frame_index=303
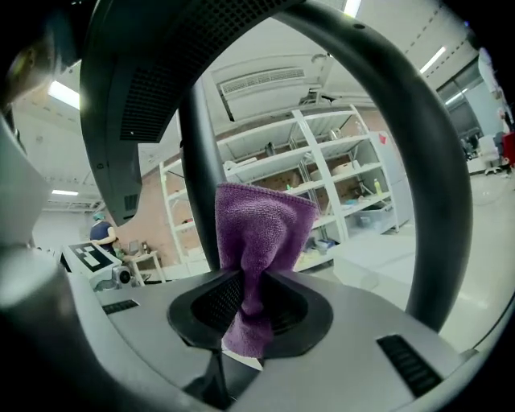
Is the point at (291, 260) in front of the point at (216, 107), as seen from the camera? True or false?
true
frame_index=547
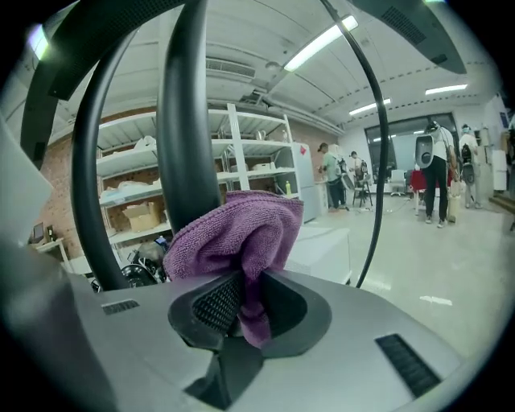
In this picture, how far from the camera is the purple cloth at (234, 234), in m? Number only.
0.10
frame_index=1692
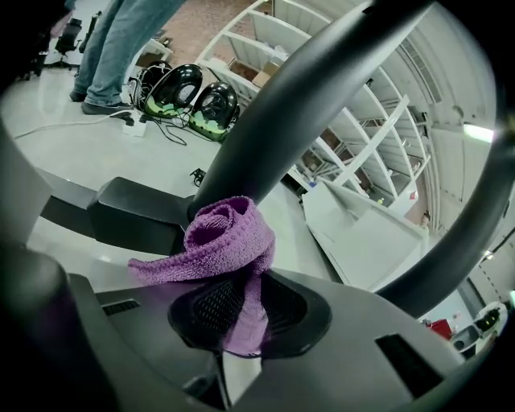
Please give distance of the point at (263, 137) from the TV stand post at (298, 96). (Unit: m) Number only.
0.03
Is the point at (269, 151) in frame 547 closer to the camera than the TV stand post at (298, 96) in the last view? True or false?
false
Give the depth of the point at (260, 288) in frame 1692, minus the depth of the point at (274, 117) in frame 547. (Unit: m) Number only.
-2.45
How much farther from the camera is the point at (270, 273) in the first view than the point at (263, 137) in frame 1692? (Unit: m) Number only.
0.04
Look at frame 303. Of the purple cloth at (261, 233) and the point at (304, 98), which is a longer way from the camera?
point at (304, 98)
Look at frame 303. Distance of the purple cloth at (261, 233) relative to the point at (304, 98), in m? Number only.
2.79
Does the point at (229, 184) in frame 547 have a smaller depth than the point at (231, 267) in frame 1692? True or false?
false
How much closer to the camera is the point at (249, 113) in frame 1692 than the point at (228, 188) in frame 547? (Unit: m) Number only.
1.96
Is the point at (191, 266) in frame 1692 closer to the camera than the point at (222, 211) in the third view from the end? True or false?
true
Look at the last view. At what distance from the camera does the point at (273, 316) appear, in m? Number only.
0.08
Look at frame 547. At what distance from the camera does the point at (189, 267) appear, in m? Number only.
0.09
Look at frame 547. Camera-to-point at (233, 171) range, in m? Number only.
1.95
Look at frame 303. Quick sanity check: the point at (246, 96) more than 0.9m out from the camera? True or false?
true
